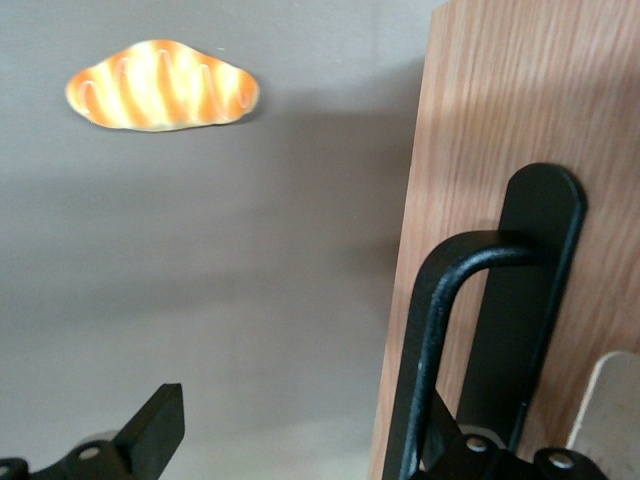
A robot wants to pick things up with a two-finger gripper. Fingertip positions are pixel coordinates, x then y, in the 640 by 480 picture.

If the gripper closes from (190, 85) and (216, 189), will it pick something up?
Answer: No

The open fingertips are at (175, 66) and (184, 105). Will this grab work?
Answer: No

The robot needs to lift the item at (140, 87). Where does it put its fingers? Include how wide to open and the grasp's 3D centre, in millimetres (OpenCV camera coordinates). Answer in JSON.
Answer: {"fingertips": [[154, 26], [181, 142]], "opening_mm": 84, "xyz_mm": [-120, -124, 301]}

